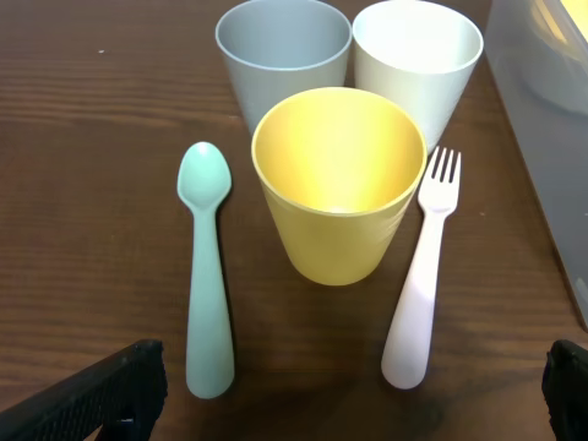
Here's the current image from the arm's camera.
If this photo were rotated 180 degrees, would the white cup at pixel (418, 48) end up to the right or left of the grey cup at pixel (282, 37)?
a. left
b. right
a
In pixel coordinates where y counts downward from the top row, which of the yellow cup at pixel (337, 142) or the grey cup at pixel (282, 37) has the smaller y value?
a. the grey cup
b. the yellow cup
a
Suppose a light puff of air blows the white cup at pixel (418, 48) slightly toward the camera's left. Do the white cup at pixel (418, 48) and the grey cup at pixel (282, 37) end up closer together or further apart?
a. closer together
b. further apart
a
